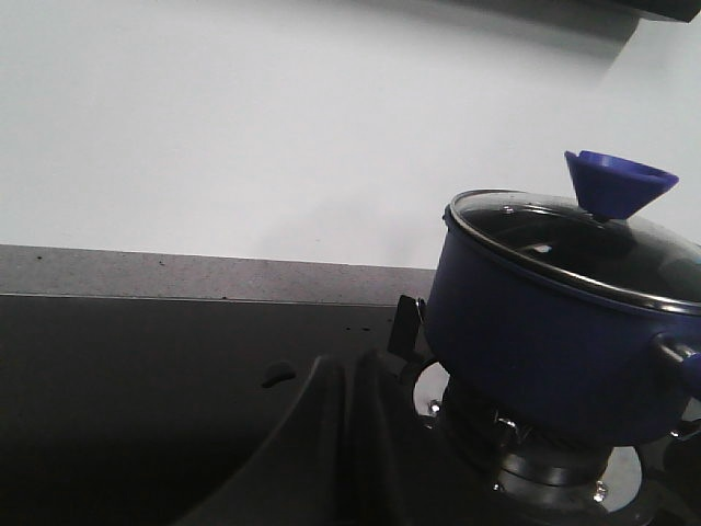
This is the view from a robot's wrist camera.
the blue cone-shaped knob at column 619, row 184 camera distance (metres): 0.282
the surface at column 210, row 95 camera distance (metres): 0.482
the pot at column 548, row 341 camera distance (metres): 0.264
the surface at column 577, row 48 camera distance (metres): 0.567
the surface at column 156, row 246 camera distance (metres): 0.525
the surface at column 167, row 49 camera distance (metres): 0.457
